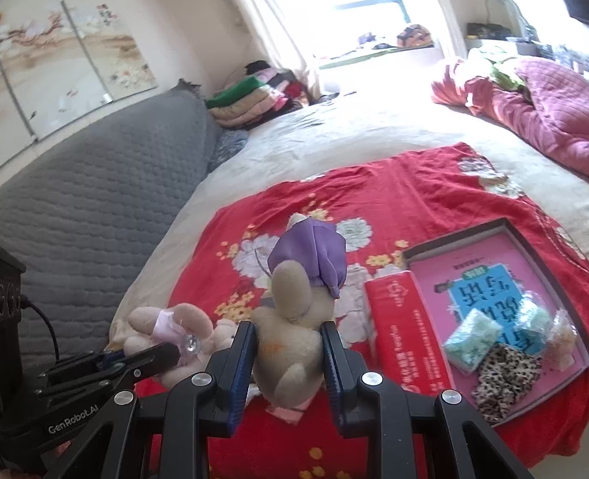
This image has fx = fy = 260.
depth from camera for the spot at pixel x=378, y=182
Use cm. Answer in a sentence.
Seen from the camera, the spot at pixel x=378, y=182 lies at a depth of 65.3 centimeters.
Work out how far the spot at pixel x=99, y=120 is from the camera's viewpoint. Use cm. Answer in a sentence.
The camera is separated from the spot at pixel x=99, y=120 by 94.4 centimeters.
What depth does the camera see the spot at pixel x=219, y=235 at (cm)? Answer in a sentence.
The spot at pixel x=219, y=235 lies at roughly 72.8 centimeters from the camera.
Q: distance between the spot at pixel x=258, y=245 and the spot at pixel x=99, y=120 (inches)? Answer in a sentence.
The distance from the spot at pixel x=258, y=245 to the spot at pixel x=99, y=120 is 43.4 inches.
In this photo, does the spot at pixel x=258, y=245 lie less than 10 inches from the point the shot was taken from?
no
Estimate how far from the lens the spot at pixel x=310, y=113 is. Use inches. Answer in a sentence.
In this image, the depth of the spot at pixel x=310, y=113 is roughly 60.0 inches.
